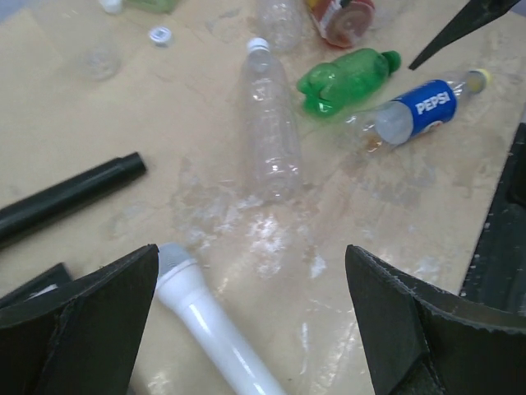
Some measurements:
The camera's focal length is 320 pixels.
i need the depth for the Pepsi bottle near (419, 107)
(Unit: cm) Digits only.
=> 35.4
